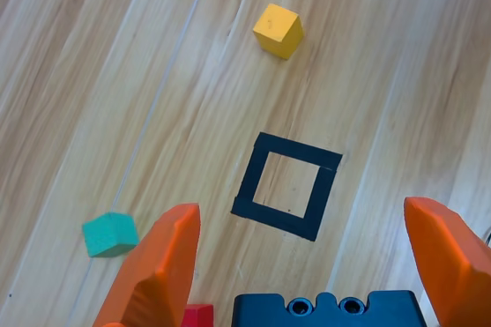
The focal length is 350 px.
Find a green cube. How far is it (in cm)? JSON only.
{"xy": [110, 235], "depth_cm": 38.6}
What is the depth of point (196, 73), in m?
0.449
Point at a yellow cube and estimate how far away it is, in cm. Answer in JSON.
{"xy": [278, 32], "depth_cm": 39.0}
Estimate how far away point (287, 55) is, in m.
0.418
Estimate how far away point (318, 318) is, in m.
0.075
